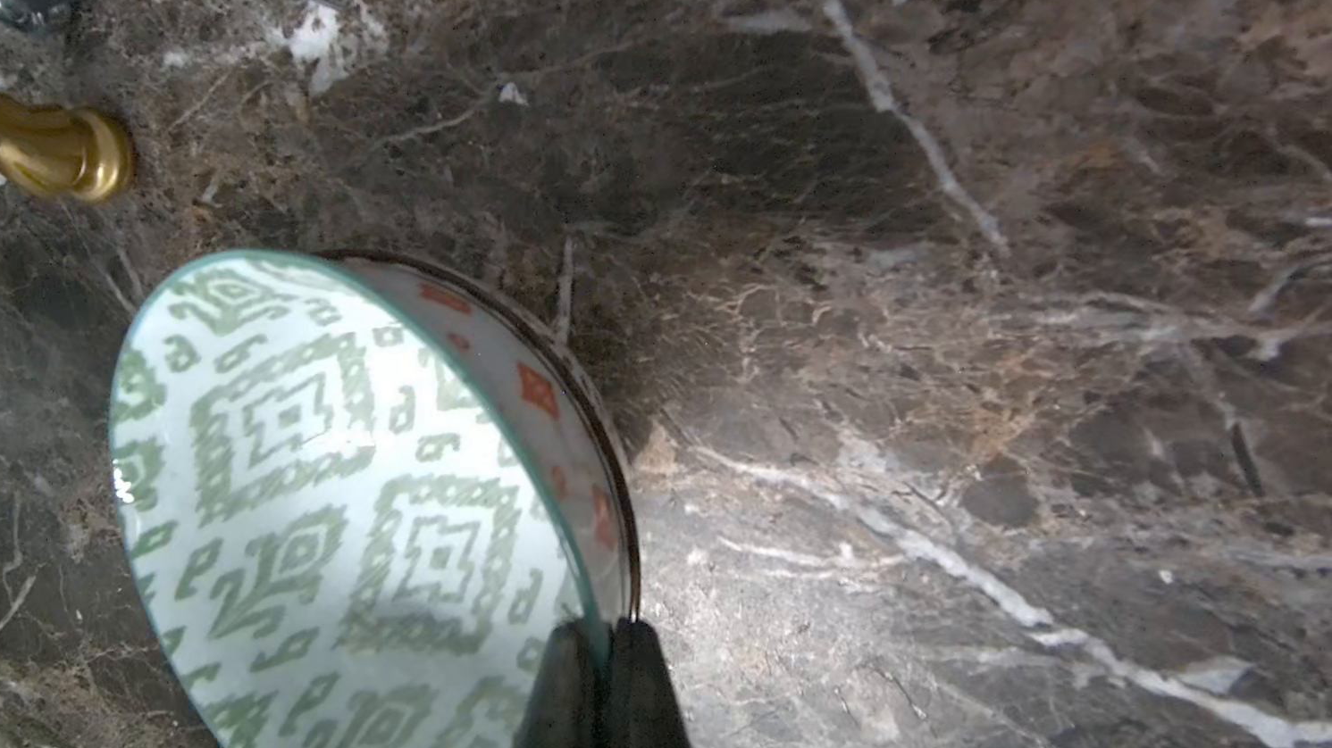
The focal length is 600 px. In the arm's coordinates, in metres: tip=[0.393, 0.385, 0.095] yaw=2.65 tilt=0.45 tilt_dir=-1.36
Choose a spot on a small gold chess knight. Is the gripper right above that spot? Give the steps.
Small gold chess knight: pixel (63, 152)
Where the gripper would land: (681, 461)
Offset right in the image ≈ -0.187 m
Offset up in the image ≈ 0.080 m
Image right, in the arm's axes = (cos(yaw), sin(yaw)) = (cos(2.65), sin(2.65)) = (-0.882, 0.472)
Image up, in the arm's axes = (-sin(yaw), cos(yaw)) = (-0.472, -0.882)
Move = offset right × image right + offset up × image up = -0.187 × (-0.882, 0.472) + 0.080 × (-0.472, -0.882) = (0.127, -0.159) m
Goal = tip + move = (0.393, 0.385) + (0.127, -0.159) = (0.520, 0.226) m
Distance to move = √(0.127² + (-0.159)²) = 0.203 m
Lined up (within 0.02 m)? 0.203 ≥ 0.02, so no
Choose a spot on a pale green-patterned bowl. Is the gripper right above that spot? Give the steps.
Pale green-patterned bowl: pixel (373, 505)
Where the gripper would land: (681, 461)
Offset right in the image ≈ -0.073 m
Offset up in the image ≈ -0.007 m
Image right, in the arm's axes = (cos(yaw), sin(yaw)) = (cos(2.65), sin(2.65)) = (-0.882, 0.472)
Image up, in the arm's axes = (-sin(yaw), cos(yaw)) = (-0.472, -0.882)
Move = offset right × image right + offset up × image up = -0.073 × (-0.882, 0.472) + (-0.007) × (-0.472, -0.882) = (0.068, -0.028) m
Goal = tip + move = (0.393, 0.385) + (0.068, -0.028) = (0.461, 0.357) m
Distance to move = √(0.068² + (-0.028)²) = 0.074 m
Lined up (within 0.02 m)? 0.074 ≥ 0.02, so no
